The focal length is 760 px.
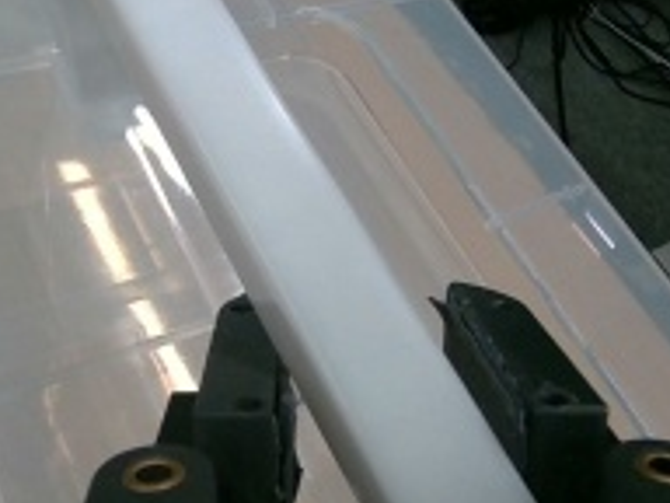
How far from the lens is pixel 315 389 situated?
0.281ft

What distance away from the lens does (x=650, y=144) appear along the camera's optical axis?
1.60 metres

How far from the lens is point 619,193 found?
1487mm

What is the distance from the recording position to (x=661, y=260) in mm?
1381

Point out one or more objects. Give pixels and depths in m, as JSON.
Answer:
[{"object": "handle", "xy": [266, 172], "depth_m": 0.095}]

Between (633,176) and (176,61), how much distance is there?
1.55 m

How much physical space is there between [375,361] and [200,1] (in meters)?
0.06

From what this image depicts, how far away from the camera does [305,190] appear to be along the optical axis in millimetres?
95

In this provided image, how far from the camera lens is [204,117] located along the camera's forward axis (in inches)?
3.92

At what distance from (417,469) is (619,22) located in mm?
1928

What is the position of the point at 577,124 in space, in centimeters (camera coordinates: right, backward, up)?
(48.7, -156.5, 25.5)

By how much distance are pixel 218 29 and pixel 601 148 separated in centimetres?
154.5

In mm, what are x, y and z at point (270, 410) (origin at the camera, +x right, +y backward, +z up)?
(-7, -77, -16)

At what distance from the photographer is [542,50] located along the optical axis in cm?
166.6

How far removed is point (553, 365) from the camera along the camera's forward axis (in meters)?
0.09
